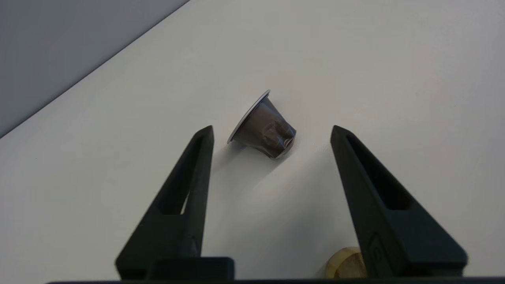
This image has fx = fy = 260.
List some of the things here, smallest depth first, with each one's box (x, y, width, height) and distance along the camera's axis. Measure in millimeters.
- round wooden object: [325, 247, 42, 31]; 116 mm
- brown coffee capsule: [228, 90, 68, 69]; 132 mm

